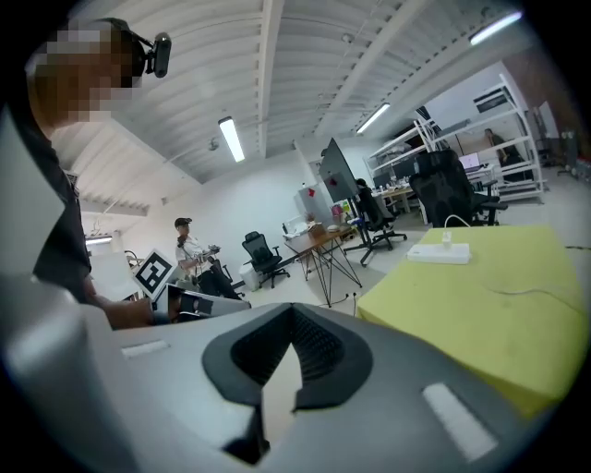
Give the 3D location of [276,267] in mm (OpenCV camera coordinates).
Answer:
(-413, 761, 3170)

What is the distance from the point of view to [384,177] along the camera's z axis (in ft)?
9.955

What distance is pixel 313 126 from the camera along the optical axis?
2.815 m

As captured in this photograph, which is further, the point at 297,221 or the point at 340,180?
the point at 297,221

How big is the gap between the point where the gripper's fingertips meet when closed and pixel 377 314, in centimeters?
34.8

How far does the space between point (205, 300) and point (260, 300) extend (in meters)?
2.301

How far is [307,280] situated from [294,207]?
178.7 centimetres

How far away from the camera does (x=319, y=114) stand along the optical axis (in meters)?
2.403

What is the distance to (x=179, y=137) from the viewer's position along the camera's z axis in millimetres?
1473

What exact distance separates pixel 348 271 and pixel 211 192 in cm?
330.6

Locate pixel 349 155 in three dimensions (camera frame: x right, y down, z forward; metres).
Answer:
(1.607, -2.306, 3.570)

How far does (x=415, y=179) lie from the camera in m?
0.841

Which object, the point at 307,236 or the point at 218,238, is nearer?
the point at 307,236

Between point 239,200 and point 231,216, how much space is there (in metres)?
0.413

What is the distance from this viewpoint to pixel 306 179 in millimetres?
3321

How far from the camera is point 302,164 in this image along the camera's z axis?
10.833ft

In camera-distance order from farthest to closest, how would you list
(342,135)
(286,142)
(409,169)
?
(342,135) → (286,142) → (409,169)

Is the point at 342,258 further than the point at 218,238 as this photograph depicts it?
No

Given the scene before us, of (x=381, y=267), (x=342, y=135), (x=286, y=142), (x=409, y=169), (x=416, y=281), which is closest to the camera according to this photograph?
(x=416, y=281)

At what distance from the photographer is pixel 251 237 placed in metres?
2.792

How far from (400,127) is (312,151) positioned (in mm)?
3278

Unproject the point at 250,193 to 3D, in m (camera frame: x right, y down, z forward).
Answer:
(-1.021, -0.968, 3.103)

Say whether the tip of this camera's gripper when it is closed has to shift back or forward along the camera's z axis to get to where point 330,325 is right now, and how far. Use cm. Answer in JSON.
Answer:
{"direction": "back", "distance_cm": 2.9}

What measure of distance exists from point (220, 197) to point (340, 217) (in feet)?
9.130

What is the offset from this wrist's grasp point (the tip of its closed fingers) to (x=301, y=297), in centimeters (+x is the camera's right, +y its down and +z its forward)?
(10.9, 82.7, 175.8)

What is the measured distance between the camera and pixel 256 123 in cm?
182.4

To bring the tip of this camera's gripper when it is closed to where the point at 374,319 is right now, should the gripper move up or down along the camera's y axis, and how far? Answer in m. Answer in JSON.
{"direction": "down", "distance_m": 0.177}
